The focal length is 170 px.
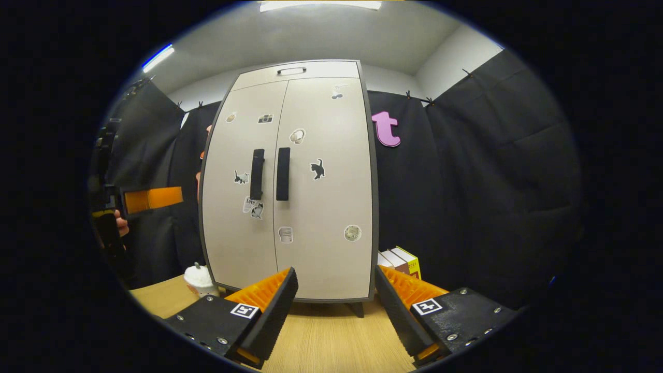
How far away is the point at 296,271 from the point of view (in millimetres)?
400

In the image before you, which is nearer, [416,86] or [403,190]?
[403,190]

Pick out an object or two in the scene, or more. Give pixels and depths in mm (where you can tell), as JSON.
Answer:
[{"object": "counter", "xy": [326, 342]}, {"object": "white cup", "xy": [199, 280]}, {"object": "black cat", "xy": [317, 169], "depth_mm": 428}, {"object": "cabinet stand books", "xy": [401, 260], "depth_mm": 431}]

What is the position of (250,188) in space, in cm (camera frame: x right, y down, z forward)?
(-20.7, -0.5, 38.3)

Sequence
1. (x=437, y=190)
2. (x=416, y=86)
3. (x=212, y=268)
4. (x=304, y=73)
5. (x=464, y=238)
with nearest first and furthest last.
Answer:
(x=212, y=268), (x=304, y=73), (x=464, y=238), (x=437, y=190), (x=416, y=86)

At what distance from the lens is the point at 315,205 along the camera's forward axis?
0.42 m

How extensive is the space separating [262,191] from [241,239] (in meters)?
0.17

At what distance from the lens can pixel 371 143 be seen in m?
0.44

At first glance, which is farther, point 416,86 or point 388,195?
point 416,86

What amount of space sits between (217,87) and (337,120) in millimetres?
1950

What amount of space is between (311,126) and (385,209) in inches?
25.96

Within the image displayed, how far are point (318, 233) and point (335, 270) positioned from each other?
5.06 inches

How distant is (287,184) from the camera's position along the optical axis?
0.38 meters

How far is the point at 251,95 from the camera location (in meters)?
0.46

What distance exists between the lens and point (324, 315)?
38.7cm

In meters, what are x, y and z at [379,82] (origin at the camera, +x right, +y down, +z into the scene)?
(0.559, -1.456, 1.499)

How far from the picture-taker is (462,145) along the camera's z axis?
2.352 feet

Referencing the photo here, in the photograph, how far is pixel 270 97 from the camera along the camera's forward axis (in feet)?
1.50
